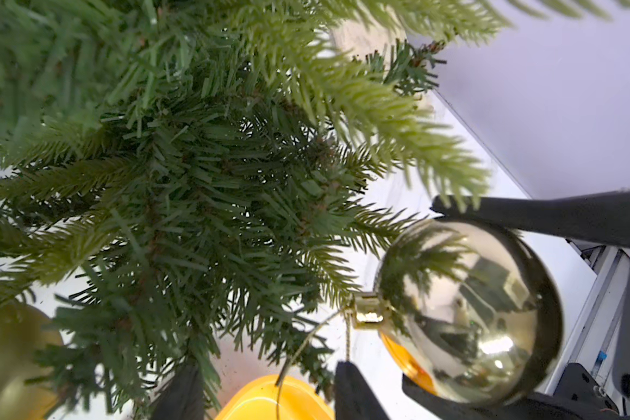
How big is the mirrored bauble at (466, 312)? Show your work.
Physical size ≈ 5.4 cm
Opposite edges: (411, 377), (524, 245)
Size in the image = √((524 - 411)² + (377 - 245)²) = 174 px
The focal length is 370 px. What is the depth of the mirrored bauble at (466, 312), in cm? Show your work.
Distance from the camera = focal length · physical size / size in the image = 370 · 5.4 / 174 = 11.5 cm
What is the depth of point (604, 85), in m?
0.47
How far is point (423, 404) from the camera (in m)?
0.13
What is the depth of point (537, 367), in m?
0.11
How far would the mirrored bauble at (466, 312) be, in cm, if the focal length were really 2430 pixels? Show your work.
Distance from the camera = focal length · physical size / size in the image = 2430 · 5.4 / 174 = 75.4 cm
